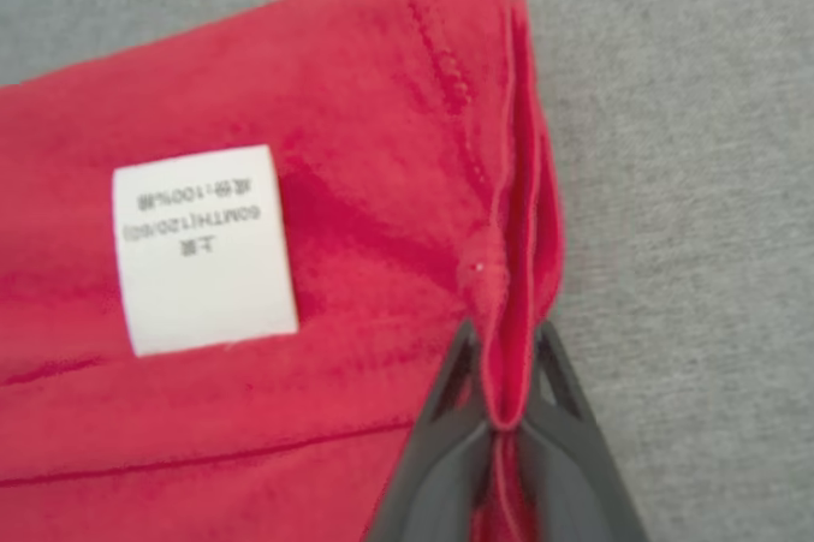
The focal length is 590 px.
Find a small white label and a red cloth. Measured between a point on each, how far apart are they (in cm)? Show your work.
Small white label: pixel (206, 281), depth ≈ 10.0 cm
Red cloth: pixel (40, 522), depth ≈ 9.6 cm
Difference across the image ≈ 4.8 cm
Depth difference = 10.0 - 9.6 = 0.4 cm
Total distance = √(difference across the image² + depth difference²) = √(4.8² + 0.4²) = 4.8 cm
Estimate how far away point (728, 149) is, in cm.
11.7
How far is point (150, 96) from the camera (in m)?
0.123
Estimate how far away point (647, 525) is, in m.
0.090
